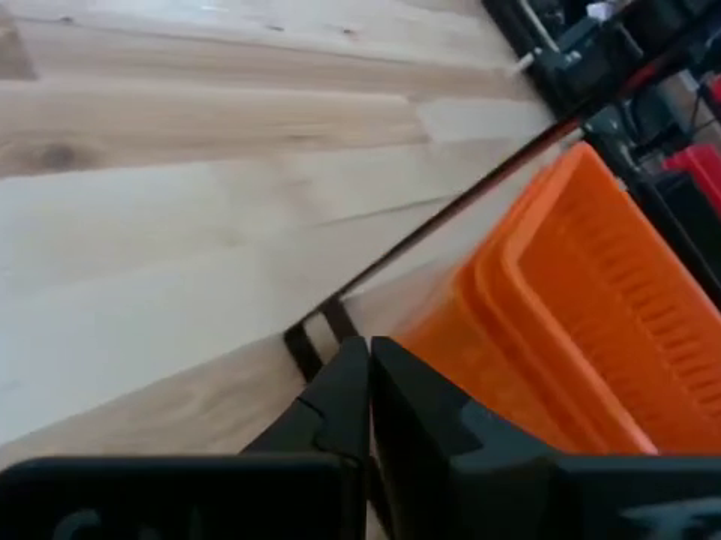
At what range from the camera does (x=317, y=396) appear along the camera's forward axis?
75 millimetres

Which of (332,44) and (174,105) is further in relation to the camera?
(332,44)

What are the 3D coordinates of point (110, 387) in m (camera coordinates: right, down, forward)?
(-0.085, 0.040, 0.157)

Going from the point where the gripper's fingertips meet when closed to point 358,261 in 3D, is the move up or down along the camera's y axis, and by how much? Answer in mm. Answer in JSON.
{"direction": "up", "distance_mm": 25}

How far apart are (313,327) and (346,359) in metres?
0.13

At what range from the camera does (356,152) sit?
30.6 centimetres

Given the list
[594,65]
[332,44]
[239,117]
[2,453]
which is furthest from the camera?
[594,65]

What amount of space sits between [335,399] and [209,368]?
123 millimetres

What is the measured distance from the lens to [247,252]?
0.22m

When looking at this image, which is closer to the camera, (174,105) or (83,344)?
(83,344)

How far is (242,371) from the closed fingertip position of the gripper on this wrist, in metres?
0.10

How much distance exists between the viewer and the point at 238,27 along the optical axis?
28.6 centimetres

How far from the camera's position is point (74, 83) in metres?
0.20

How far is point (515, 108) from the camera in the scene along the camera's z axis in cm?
51.7

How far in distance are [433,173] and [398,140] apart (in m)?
0.04

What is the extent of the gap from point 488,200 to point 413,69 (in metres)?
0.13

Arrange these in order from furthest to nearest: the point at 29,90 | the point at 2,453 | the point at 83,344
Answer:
the point at 29,90 → the point at 83,344 → the point at 2,453

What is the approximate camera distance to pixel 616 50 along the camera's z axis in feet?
1.85

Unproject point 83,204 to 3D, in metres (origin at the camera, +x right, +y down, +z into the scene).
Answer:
(-0.107, -0.025, 0.178)

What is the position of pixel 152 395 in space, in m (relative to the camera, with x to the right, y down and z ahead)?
(-0.073, 0.044, 0.165)

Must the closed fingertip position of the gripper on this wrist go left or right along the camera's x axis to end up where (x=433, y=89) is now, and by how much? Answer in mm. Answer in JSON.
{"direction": "right", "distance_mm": 59}

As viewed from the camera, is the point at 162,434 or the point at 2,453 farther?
the point at 162,434

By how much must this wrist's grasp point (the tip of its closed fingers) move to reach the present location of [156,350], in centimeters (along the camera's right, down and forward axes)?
(-7.6, 0.9, 6.3)

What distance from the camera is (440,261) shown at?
0.31 meters

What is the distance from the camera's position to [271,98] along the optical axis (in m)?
0.28

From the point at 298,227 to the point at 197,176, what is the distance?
0.180ft

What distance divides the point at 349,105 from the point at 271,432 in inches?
11.49
